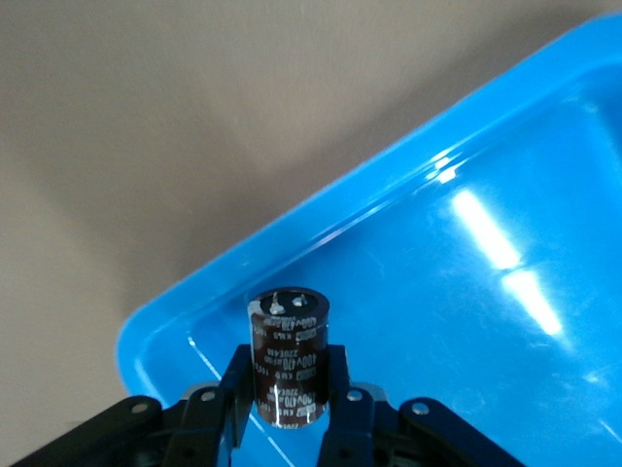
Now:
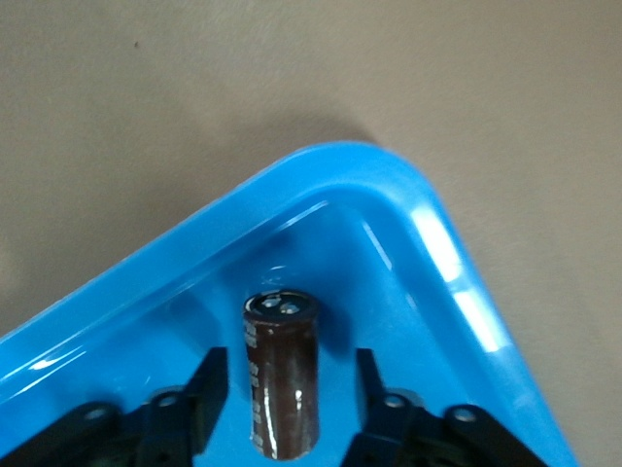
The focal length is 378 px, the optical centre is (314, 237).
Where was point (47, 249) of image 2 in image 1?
[282, 156]
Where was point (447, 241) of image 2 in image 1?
out of view
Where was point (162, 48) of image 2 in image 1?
out of view
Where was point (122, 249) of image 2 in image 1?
[351, 154]
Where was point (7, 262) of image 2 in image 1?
[246, 169]
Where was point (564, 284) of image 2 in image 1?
out of view
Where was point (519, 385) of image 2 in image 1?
out of view
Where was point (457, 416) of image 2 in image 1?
on the gripper
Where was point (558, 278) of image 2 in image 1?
out of view
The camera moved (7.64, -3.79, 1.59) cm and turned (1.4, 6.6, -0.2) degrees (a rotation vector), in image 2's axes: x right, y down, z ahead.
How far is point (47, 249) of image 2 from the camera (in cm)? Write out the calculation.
Match in image 1: (282, 156)
Lens distortion: small
Corrected for the turn = (282, 156) rotated by (-1.4, -6.6, 0.2) degrees = (238, 164)
Disparity in x = 238 − 47 = 191 px
Pixels from centre = 238 − 314 = -76 px
Depth = (focal length × move right − pixels from centre × move ahead) / disparity = (378 × 7.64 − (-76) × 1.59) / 191 = (2887.92 − (-120.84)) / 191 = 3008.76 / 191 = 15.8 cm
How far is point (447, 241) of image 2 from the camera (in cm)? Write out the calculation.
Match in image 1: out of view, so can't triangulate
Depth by eye ≈ 12.3 cm
